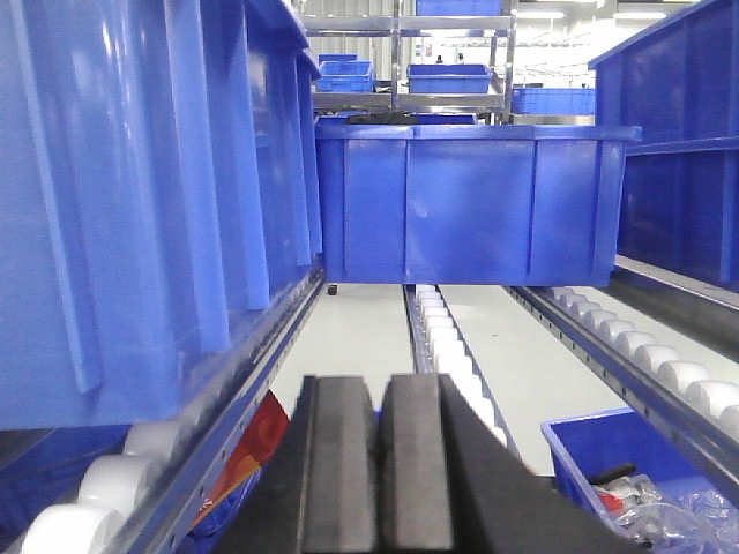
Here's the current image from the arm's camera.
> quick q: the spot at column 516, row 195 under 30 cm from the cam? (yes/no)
no
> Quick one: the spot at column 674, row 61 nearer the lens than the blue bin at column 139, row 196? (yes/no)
no
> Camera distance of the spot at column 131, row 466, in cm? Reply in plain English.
The camera is 24.8 cm from the spot at column 131, row 466.
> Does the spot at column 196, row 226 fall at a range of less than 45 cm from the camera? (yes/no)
yes
